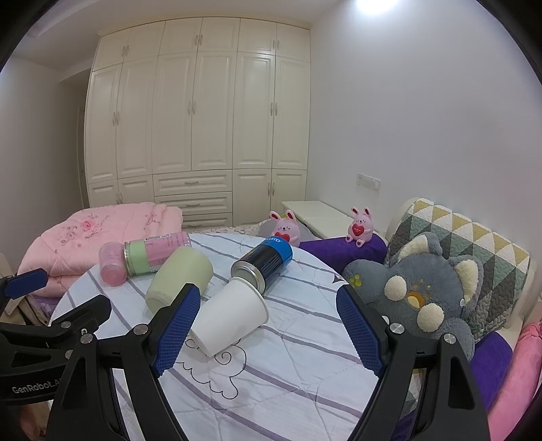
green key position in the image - Not in view
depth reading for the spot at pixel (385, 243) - 35 inches
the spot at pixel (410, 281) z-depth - 23 inches
